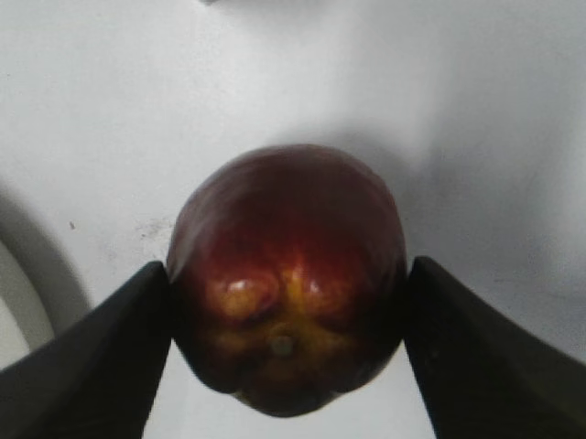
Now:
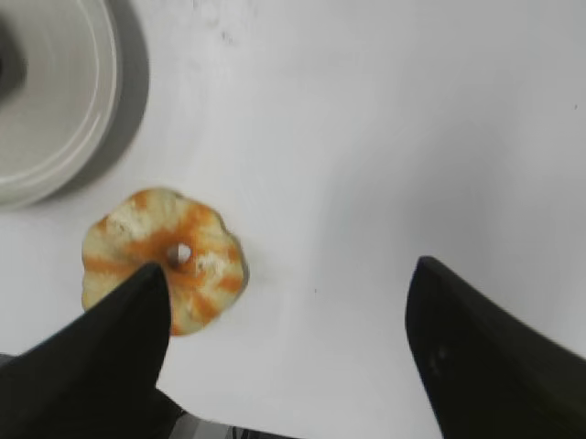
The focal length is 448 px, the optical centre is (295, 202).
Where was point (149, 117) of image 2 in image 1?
hidden
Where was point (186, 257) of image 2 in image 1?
out of view
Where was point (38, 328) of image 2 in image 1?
out of view
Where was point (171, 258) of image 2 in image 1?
out of view
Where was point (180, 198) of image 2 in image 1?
out of view
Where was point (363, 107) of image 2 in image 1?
[403, 404]
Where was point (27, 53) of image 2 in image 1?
out of view
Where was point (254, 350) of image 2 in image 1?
out of view
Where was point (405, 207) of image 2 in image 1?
out of view
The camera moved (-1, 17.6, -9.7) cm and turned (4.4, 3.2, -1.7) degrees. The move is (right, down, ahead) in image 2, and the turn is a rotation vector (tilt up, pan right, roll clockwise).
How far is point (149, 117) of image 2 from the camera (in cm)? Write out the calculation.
Match in image 1: hidden, so can't triangulate
Depth by eye: about 31.5 cm
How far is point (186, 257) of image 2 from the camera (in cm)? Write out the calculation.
Match in image 1: out of view, so can't triangulate
Depth by eye: about 31.5 cm
